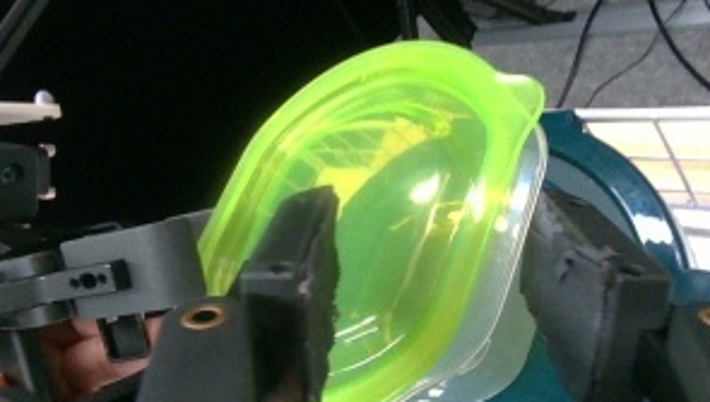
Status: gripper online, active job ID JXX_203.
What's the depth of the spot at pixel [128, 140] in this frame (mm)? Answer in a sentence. The spot at pixel [128, 140] lies at roughly 1128 mm from the camera.
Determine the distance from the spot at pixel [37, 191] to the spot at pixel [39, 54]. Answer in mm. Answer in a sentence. The straight-line distance between the spot at pixel [37, 191] and the spot at pixel [39, 54] is 936 mm.
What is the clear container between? The dark gripper jaws
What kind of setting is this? An indoor workspace with cables and equipment
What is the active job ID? The active job ID is JXX_203.
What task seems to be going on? Handling a lidded plastic container with a gripper
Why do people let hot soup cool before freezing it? Hot soup can warm up the freezer and partly thaw the food around it.
